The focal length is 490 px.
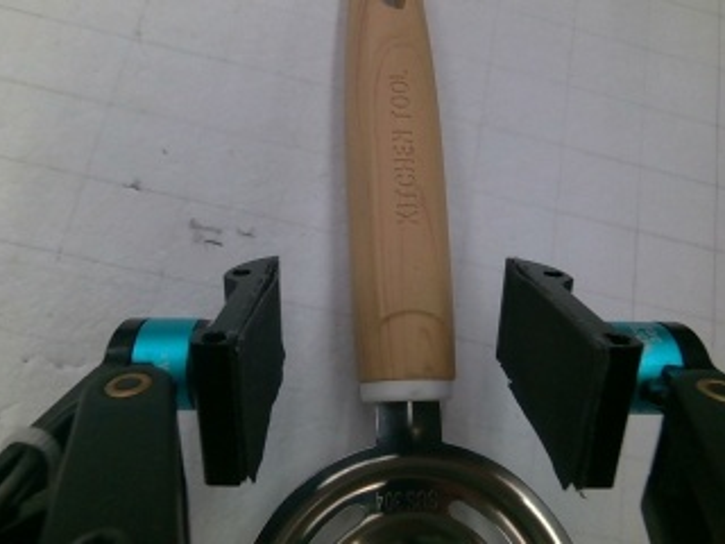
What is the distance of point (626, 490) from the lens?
0.395 ft

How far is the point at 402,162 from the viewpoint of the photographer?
4.23 inches

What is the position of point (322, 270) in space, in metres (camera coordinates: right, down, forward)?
(-0.010, 0.000, 0.120)

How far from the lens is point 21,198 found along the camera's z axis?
0.366 ft

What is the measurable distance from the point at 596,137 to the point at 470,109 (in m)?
0.038

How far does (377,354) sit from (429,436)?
0.066ft

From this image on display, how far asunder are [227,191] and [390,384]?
0.201 feet

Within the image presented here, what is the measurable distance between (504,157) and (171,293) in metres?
0.093

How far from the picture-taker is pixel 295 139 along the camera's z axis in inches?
4.95

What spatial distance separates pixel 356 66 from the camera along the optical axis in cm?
11.6

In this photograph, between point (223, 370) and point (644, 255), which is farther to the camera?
point (644, 255)

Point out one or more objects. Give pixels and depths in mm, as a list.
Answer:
- wooden handle (399, 227): 104 mm

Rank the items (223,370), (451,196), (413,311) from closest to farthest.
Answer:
(223,370) < (413,311) < (451,196)

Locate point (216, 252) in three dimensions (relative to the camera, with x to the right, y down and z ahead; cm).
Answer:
(-3.5, -0.5, 11.7)

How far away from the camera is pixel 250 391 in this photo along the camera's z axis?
0.071 meters

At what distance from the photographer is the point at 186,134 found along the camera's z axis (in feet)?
0.398

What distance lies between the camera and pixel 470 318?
0.124 m

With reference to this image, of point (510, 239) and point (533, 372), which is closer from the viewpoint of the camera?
point (533, 372)
